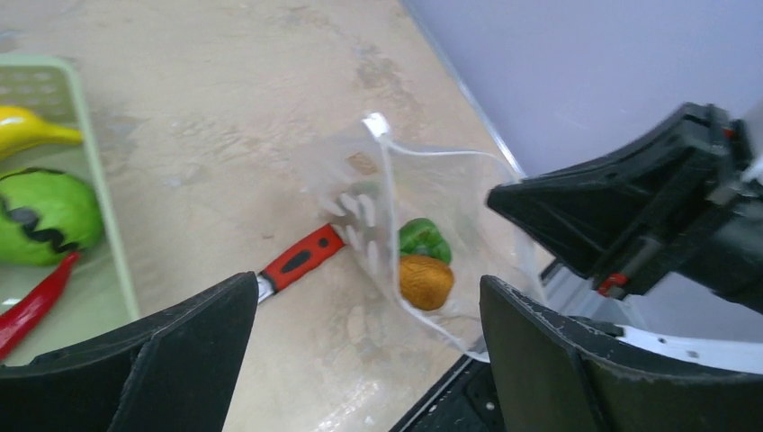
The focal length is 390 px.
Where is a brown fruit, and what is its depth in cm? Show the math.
Position in the image: (427, 281)
Opposite edges: (426, 256), (426, 310)
Size in the image = 310 − 256 = 54 px
Physical size ≈ 5.3 cm
Depth = focal length × physical size ÷ size in the image = 390 × 5.3 ÷ 54 = 38.3 cm
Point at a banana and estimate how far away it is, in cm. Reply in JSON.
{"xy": [27, 132], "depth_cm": 32.6}
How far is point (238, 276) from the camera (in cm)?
13.6
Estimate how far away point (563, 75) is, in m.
0.614
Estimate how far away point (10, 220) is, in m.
0.278
